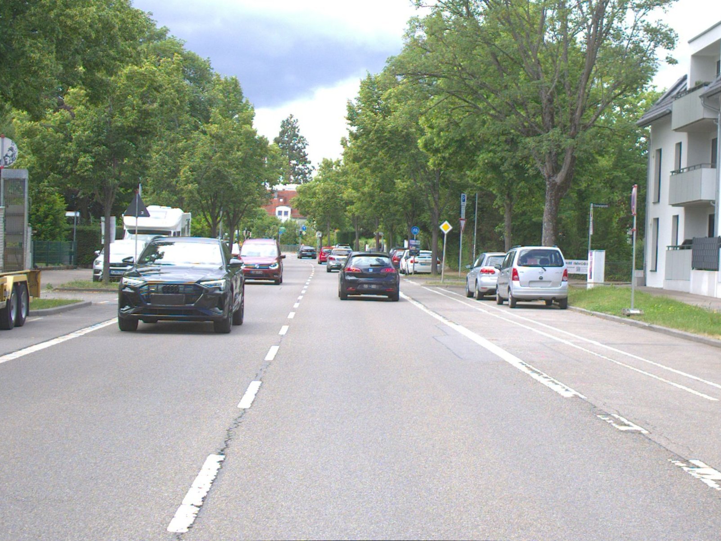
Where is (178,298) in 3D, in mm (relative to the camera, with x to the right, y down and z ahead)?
(-3145, 486, 26668)

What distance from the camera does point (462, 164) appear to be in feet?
217

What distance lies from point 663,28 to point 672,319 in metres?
22.7

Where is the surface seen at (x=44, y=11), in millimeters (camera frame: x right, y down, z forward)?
(-6621, -5395, 32398)

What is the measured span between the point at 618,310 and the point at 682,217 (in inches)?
957

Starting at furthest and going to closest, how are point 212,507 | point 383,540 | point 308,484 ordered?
point 308,484 → point 212,507 → point 383,540

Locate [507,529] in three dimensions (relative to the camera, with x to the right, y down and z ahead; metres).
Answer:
(0.82, 1.43, 8.59)

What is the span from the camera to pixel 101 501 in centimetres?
928

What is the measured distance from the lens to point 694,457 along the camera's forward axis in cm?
1188

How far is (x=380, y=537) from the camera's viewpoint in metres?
8.43

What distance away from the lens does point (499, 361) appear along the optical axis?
21.5m

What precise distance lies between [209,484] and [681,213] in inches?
2092

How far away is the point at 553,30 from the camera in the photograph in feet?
177

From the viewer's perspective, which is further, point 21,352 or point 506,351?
point 506,351

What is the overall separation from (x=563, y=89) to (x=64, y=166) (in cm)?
1820

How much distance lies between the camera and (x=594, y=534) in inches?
338

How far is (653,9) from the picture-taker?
170 feet

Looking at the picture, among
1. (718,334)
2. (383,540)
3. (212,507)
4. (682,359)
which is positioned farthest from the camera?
(718,334)

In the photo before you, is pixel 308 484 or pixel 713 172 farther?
pixel 713 172

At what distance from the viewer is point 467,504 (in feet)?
30.8

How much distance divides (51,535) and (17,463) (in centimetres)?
267

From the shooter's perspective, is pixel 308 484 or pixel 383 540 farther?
pixel 308 484

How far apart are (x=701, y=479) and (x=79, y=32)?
26173mm
